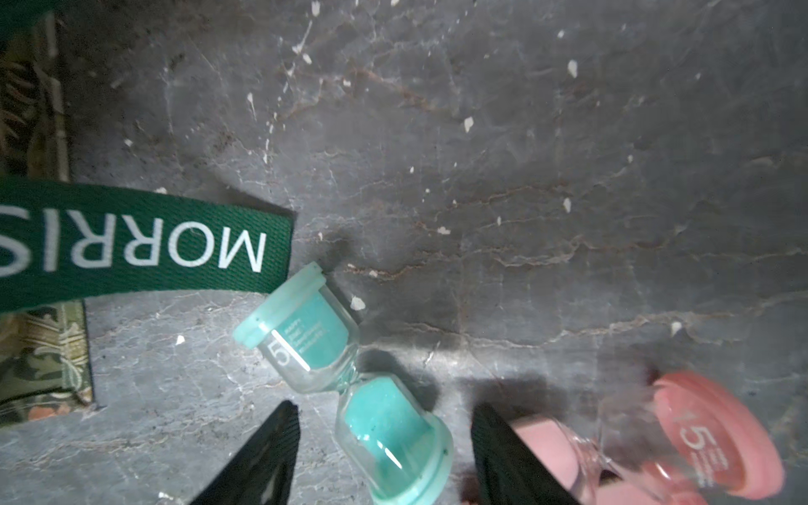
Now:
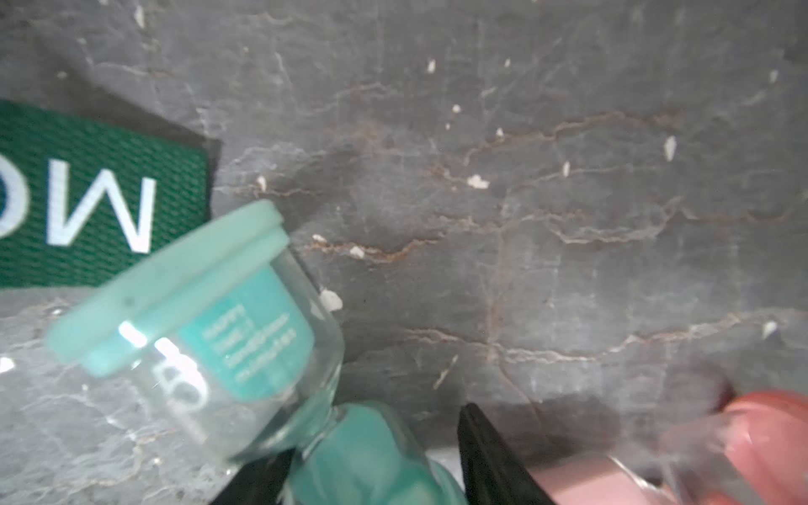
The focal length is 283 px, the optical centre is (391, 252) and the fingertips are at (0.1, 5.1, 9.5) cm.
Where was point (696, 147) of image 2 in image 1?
[585, 203]
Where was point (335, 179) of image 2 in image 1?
[360, 232]
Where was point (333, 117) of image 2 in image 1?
[359, 199]
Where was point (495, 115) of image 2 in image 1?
[450, 192]
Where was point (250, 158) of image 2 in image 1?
[314, 223]
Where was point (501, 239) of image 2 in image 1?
[462, 264]
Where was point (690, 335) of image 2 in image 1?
[610, 331]
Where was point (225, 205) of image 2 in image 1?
[300, 248]
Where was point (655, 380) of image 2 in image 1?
[589, 364]
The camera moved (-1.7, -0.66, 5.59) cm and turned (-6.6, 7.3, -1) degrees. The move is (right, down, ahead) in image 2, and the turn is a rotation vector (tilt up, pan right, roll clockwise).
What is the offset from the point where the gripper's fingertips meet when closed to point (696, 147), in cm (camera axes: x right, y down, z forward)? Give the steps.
Same point in image 1: (585, 203)
Lens distortion: small
Corrected for the turn = (585, 203) rotated by (6.6, -7.3, 1) degrees = (541, 177)
Parallax in x = 541 − 696 = -155 px
Pixels from centre = 541 − 391 = 150 px
Depth = (focal length × move right − pixels from centre × move ahead) / parallax = (283 × (-1.7) − 150 × 5.59) / (-155) = (-481.1 − 838.5) / (-155) = -1319.6 / (-155) = 8.5 cm
Right of the camera ≈ 9.2 cm
Down from the camera ≈ -3.0 cm
Offset = (right, down, depth) − fingertips = (9.2, -3.0, 8.5) − (0.1, 5.1, 9.5) = (9.1, -8.1, -1.0) cm
Between the fingers? no
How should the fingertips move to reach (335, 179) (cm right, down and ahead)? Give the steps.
Same point in image 1: (360, 232)
Lens distortion: small, but non-square pixels can throw off triangulation
Estimated depth ≈ 7.9 cm
Right of the camera ≈ -1.6 cm
Down from the camera ≈ -1.9 cm
Offset = (right, down, depth) − fingertips = (-1.6, -1.9, 7.9) − (0.1, 5.1, 9.5) = (-1.7, -7.0, -1.6) cm
Between the fingers? no
